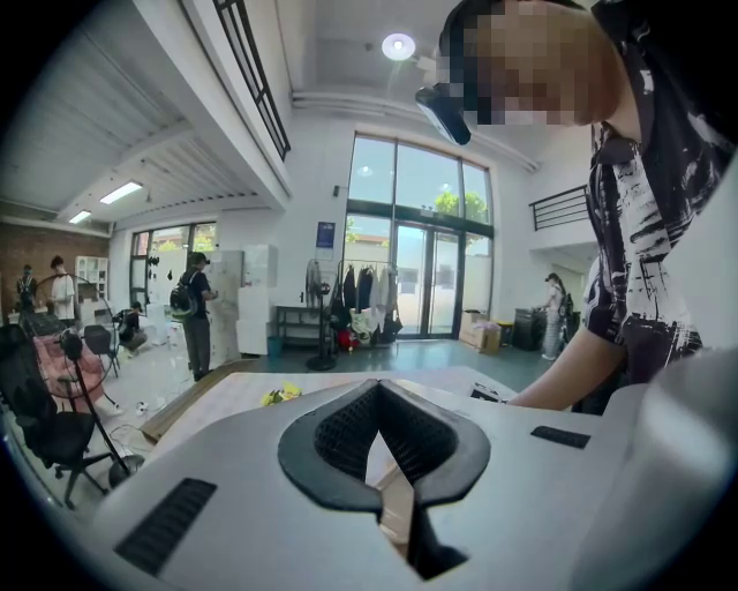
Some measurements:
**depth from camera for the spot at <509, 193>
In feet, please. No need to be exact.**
Estimated at 12 feet.

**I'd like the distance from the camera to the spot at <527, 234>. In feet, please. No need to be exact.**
Around 13 feet.

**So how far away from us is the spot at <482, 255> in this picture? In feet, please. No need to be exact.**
That's 13 feet.

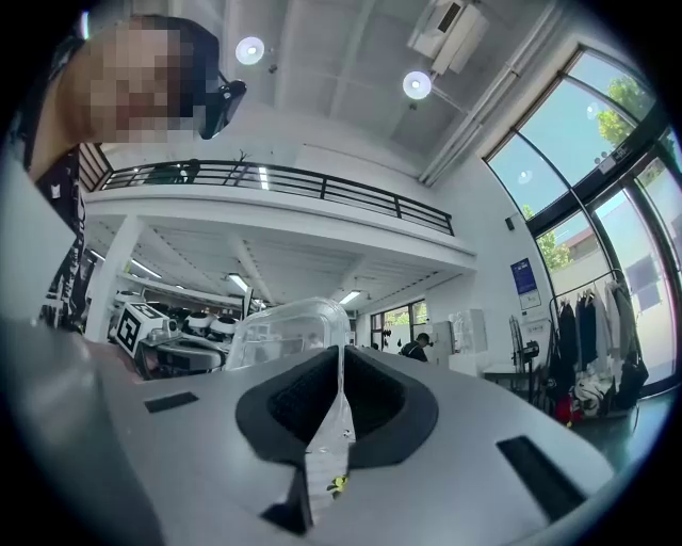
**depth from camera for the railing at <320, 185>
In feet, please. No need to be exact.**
Estimated at 8 feet.

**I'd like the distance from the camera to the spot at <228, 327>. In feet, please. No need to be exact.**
Around 5 feet.

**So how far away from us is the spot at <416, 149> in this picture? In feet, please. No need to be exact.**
That's 12 feet.

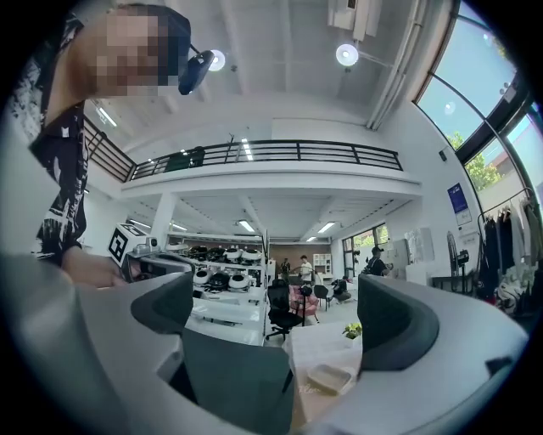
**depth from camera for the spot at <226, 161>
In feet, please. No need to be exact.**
Estimated at 9 feet.

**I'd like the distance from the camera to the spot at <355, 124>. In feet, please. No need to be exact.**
Around 10 feet.

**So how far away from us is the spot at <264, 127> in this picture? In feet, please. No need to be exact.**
That's 15 feet.

